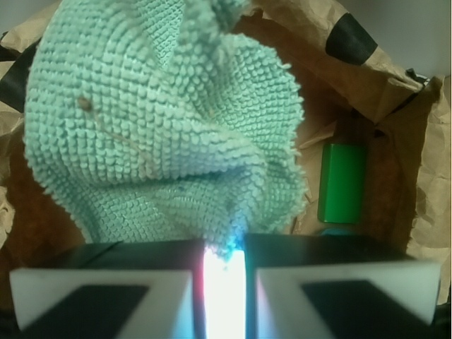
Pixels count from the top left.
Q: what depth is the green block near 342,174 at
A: approx. 18.1 centimetres
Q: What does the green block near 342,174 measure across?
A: approx. 3.4 centimetres
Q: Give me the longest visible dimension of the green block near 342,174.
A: approx. 6.2 centimetres
